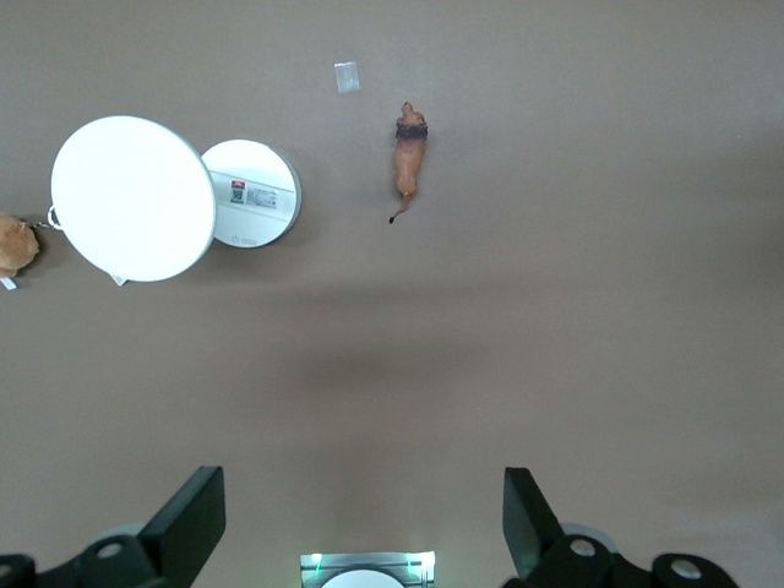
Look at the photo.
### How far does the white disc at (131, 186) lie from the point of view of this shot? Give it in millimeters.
Roughly 335 millimeters.

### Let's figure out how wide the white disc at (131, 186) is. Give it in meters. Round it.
Roughly 0.11 meters.

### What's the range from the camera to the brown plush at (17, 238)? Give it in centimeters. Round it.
Roughly 53 centimeters.

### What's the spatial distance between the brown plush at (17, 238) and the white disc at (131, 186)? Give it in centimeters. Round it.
Roughly 31 centimeters.

